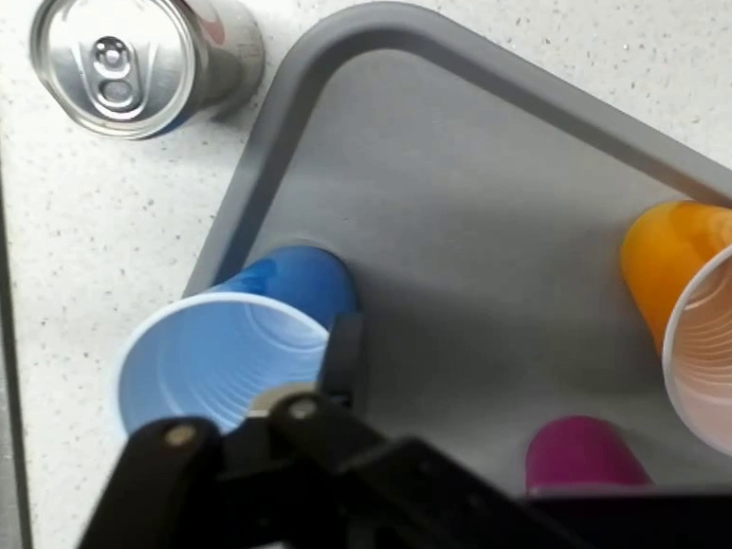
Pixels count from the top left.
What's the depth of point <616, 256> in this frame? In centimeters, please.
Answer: 35 centimeters
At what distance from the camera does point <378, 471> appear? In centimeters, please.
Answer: 9 centimeters
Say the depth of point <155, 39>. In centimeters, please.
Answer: 23 centimeters
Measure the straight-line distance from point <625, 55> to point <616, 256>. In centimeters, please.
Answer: 10 centimeters
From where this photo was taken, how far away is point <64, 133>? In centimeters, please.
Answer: 35 centimeters
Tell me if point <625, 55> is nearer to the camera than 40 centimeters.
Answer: yes
